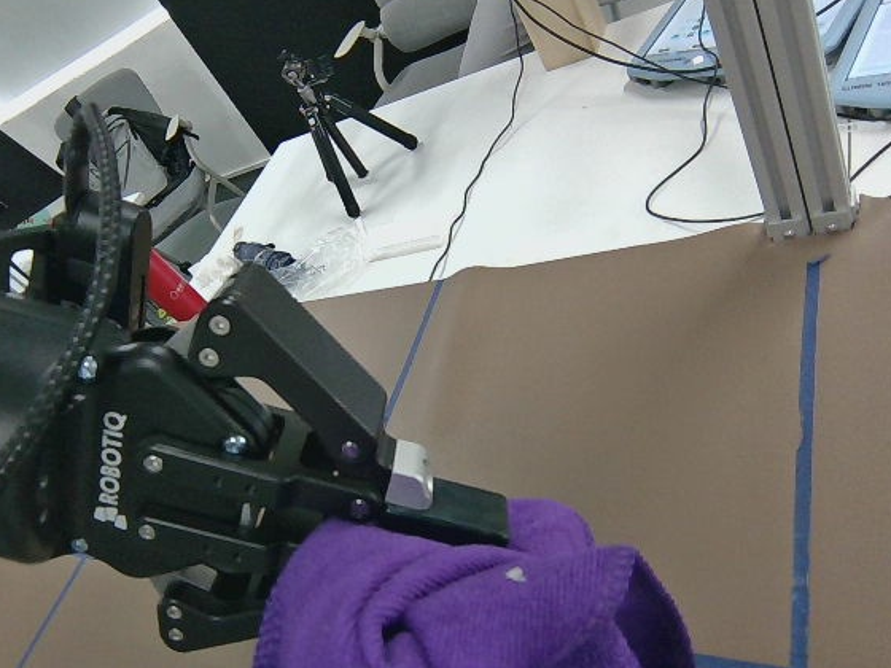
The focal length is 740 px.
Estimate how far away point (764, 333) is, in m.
0.601
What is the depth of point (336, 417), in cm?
22.1
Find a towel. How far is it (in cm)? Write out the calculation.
Location: (408, 648)
Opposite edges: (263, 622), (681, 622)
Size in pixels = 681 - 263 = 418 px
Real size ≈ 11.7 cm
Distance from the camera = focal length * real size / size in pixels = 740 * 11.7 / 418 = 20.7 cm
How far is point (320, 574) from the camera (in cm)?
21.2
